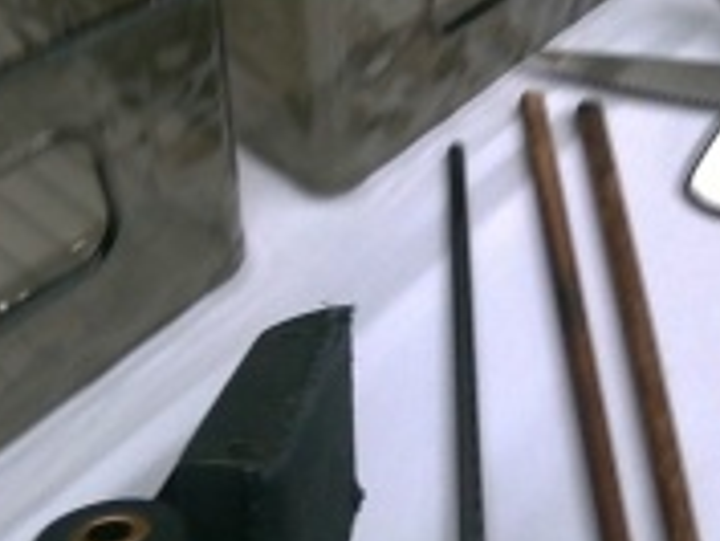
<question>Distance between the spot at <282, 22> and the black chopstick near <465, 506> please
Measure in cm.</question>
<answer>10.8 cm</answer>
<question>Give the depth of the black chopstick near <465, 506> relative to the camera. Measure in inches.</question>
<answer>Close to 6.9 in.</answer>
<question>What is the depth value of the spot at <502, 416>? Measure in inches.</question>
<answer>Roughly 7.4 in.</answer>
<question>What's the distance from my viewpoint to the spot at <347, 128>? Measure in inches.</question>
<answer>It's about 8.4 in away.</answer>
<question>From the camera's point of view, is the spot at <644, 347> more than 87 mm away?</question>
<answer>yes</answer>
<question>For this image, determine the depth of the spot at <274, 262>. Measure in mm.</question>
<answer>It's about 216 mm away.</answer>
